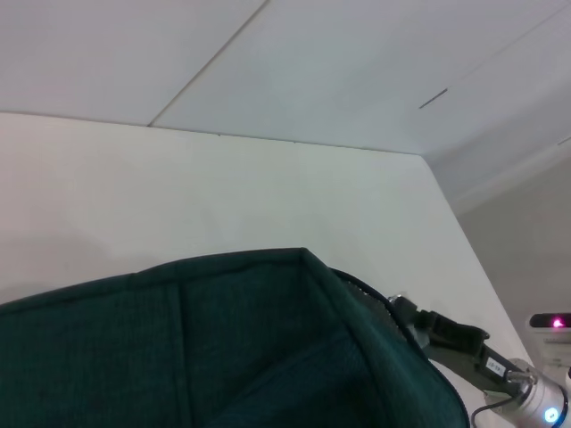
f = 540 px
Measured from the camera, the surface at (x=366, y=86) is 61.1 cm away.
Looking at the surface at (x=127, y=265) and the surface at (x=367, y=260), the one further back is the surface at (x=367, y=260).
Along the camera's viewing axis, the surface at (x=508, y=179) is 144.0 cm out.
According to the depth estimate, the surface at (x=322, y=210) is 66.1 cm from the camera.
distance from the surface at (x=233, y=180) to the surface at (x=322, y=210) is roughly 14.1 cm
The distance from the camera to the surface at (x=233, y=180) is 56.8 cm.
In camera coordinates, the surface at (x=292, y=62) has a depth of 50.2 cm.
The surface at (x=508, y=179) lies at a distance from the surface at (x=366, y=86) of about 97.0 cm.
